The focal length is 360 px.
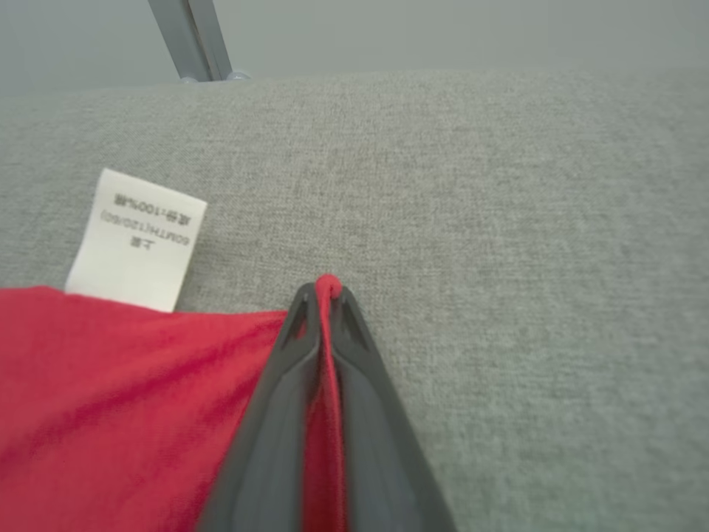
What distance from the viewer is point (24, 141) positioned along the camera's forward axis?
145 mm

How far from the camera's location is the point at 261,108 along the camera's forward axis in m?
0.158

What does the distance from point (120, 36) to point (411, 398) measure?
1.820ft

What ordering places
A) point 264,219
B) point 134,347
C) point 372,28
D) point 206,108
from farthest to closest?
point 372,28 → point 206,108 → point 264,219 → point 134,347

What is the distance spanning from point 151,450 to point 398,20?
0.478 meters

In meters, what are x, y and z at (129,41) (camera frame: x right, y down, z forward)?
(-0.284, -0.286, 0.422)

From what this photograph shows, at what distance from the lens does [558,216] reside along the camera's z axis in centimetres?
11.3

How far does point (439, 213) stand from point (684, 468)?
77 millimetres

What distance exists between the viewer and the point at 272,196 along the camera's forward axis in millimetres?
116

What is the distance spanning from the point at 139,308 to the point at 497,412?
0.089m

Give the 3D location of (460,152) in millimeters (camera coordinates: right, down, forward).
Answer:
(37, -40, 132)

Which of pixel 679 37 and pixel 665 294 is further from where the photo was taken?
pixel 679 37

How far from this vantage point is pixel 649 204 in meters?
0.117

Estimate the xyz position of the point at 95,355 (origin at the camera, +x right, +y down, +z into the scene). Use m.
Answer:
(-0.063, 0.022, 0.082)

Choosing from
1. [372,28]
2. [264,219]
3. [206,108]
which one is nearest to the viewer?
[264,219]

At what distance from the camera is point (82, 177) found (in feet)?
0.408

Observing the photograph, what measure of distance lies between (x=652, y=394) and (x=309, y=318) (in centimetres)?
7.5

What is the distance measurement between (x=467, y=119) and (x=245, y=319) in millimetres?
115

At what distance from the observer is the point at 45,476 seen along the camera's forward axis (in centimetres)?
6.7

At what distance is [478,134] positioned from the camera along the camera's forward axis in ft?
0.456

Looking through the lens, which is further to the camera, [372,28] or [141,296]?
[372,28]

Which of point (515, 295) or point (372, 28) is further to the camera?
point (372, 28)

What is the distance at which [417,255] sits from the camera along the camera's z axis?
103 millimetres
